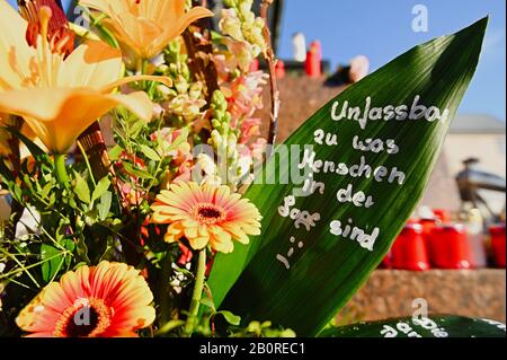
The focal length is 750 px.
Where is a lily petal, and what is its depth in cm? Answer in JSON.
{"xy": [91, 67], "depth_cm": 50.0}
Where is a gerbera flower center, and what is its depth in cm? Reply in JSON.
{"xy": [85, 319], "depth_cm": 44.3}
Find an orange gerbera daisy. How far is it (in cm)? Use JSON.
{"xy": [91, 305], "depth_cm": 44.9}
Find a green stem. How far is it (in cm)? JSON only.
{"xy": [196, 293], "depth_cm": 47.5}
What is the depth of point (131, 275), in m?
0.448
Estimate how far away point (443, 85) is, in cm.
51.6
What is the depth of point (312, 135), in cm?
55.7
